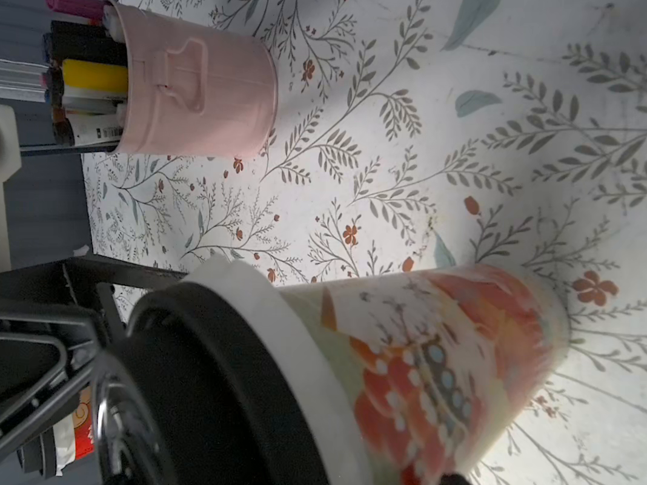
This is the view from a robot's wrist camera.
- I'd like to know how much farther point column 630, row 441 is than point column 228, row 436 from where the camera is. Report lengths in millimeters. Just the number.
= 109
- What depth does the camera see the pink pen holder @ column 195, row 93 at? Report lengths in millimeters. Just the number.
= 279
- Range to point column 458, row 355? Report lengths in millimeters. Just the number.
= 117
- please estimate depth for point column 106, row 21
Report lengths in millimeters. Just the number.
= 250
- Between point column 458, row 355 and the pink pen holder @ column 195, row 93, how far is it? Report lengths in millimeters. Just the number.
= 240
